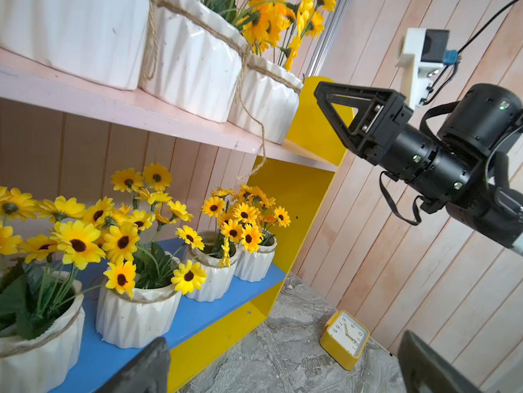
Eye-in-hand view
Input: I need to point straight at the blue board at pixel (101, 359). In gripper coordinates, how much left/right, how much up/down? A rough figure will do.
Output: Left by 20 cm, down by 17 cm
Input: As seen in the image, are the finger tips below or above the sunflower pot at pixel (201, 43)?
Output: Below
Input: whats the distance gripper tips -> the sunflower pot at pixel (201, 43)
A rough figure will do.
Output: 22 cm
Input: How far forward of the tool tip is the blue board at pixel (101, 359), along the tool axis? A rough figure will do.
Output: 10 cm
